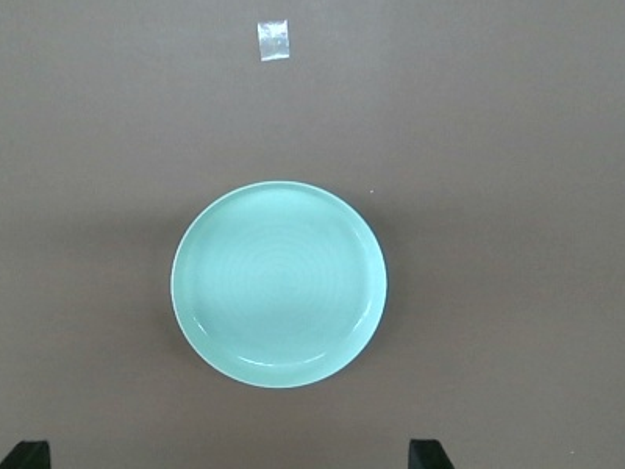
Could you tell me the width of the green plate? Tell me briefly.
The green plate is approximately 184 mm in width.

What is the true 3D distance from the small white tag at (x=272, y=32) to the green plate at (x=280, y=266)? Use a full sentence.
A string stretched from the small white tag at (x=272, y=32) to the green plate at (x=280, y=266) would measure 197 mm.

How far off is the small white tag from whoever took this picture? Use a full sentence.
The photo places the small white tag at a depth of 495 mm.

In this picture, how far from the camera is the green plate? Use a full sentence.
The green plate has a depth from the camera of 531 mm.

